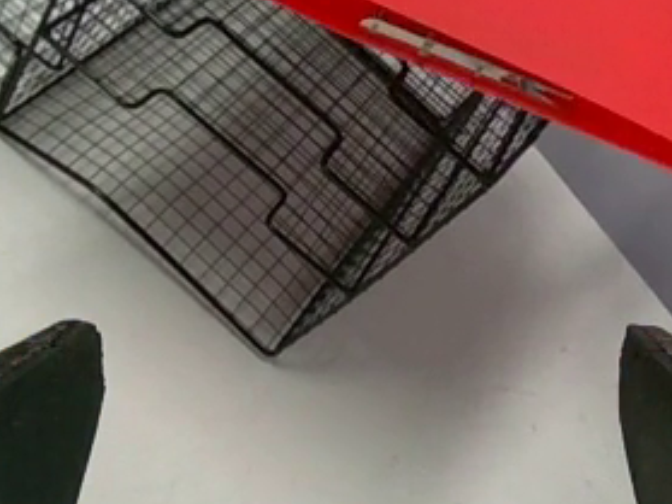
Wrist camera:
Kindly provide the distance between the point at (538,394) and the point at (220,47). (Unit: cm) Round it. 34
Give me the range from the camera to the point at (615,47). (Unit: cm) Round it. 41
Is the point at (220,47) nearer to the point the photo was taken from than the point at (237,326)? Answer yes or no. no
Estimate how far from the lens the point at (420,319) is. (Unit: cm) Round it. 66
